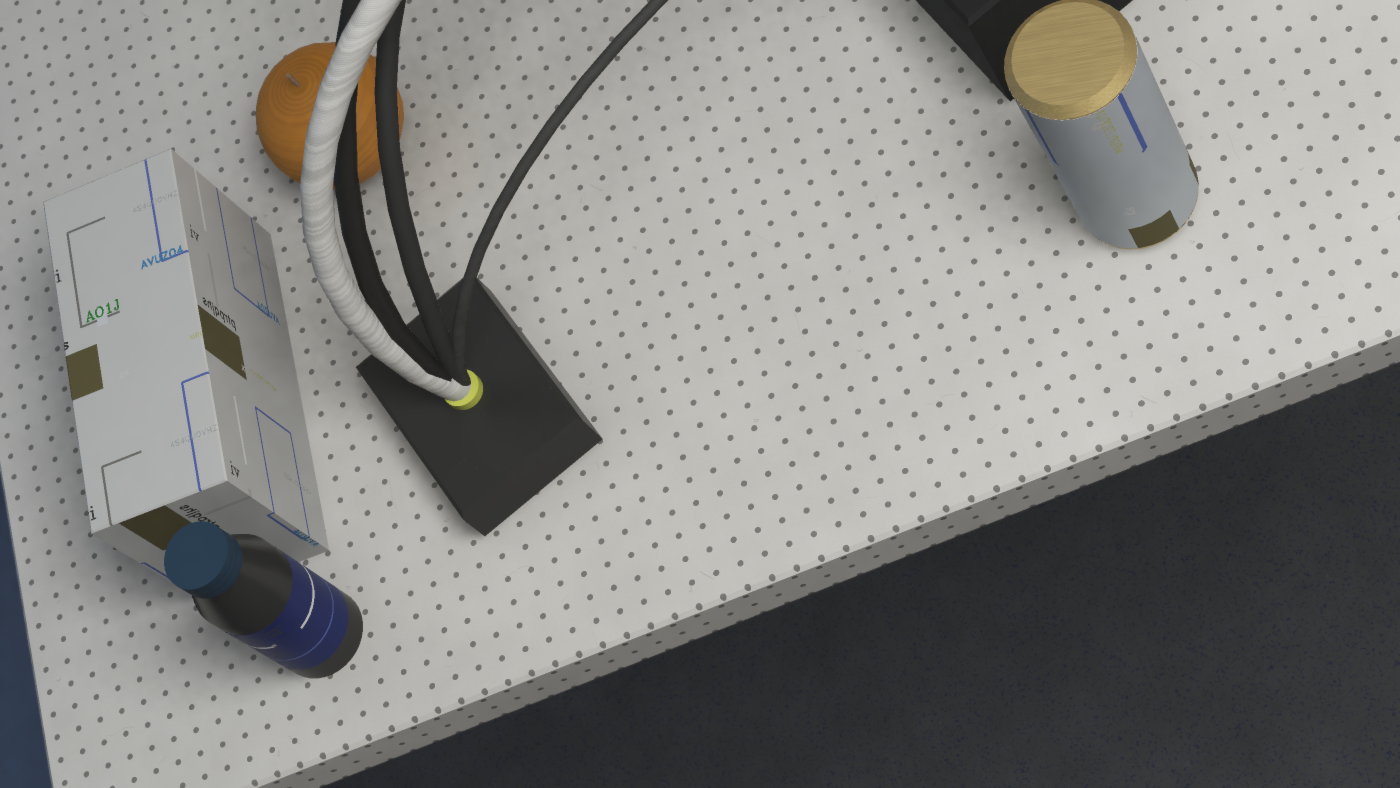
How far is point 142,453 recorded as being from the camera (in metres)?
1.249

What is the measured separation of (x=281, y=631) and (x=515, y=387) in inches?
5.89

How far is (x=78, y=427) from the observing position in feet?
4.154

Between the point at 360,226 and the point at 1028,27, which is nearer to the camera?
the point at 1028,27

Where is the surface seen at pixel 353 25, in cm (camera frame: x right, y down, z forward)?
(-13.6, -14.4, 112.2)

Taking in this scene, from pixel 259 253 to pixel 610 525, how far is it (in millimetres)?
232

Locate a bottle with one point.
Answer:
(265, 599)

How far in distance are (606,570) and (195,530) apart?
181 millimetres

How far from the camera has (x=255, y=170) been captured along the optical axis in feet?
4.619

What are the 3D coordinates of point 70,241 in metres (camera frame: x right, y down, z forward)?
(-0.287, -0.069, 1.306)

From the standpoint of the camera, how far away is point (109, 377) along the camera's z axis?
1270 millimetres

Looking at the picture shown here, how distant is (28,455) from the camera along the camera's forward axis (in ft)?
4.570

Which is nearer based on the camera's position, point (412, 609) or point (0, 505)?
point (412, 609)

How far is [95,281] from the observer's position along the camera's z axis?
129.2 cm

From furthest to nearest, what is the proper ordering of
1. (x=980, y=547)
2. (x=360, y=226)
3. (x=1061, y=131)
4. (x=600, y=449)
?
(x=980, y=547), (x=600, y=449), (x=360, y=226), (x=1061, y=131)

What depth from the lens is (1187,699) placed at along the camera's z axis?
77.34 inches

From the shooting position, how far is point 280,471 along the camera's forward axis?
1291 millimetres

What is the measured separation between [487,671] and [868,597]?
839 millimetres
